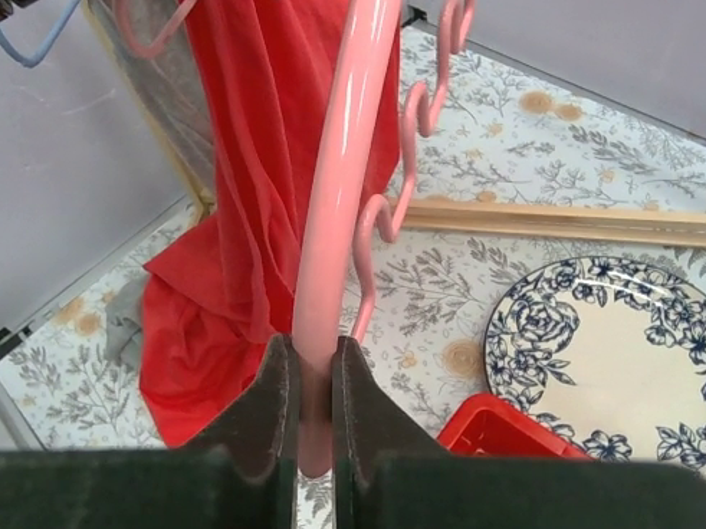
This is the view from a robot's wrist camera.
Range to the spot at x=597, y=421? 47.6 cm
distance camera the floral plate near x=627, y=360 50.3 cm
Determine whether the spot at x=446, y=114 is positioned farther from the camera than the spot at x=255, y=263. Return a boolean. true
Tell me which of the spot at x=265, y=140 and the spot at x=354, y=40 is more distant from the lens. the spot at x=265, y=140
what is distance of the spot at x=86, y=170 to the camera 62.8 cm
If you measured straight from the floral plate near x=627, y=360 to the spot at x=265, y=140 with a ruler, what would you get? 37.6 cm
